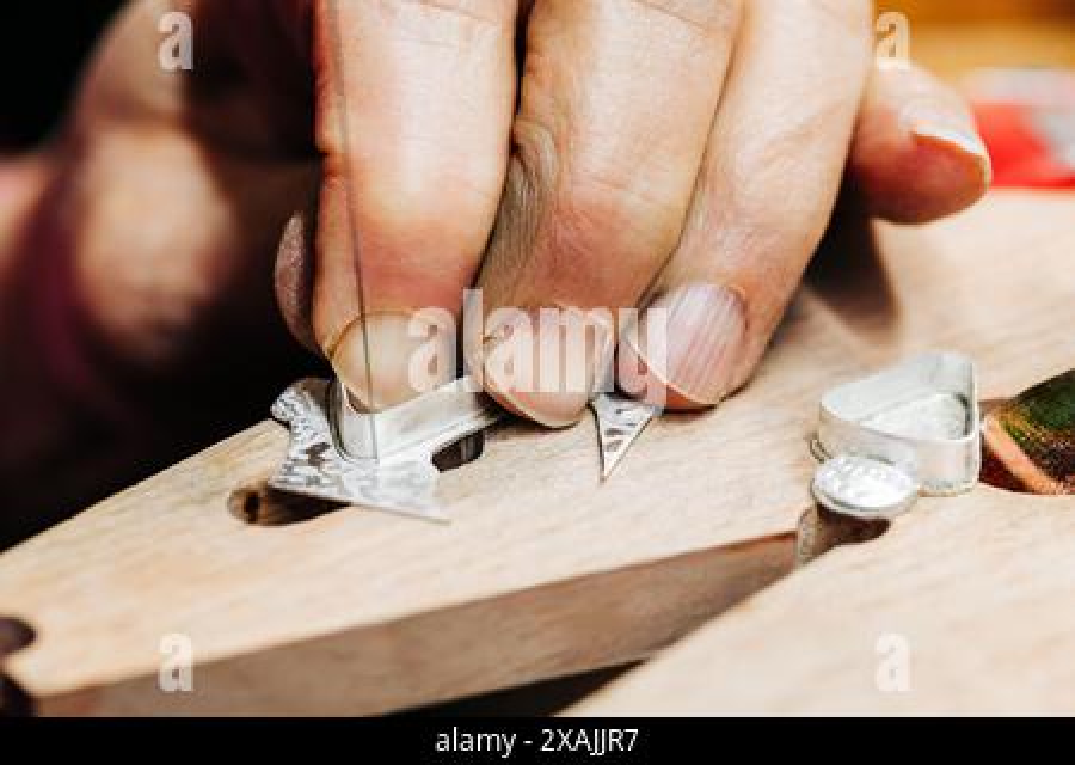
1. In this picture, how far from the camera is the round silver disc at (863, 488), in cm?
About 16.9cm
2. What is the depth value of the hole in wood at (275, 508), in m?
About 0.172m
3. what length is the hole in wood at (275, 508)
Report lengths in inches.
About 0.4in
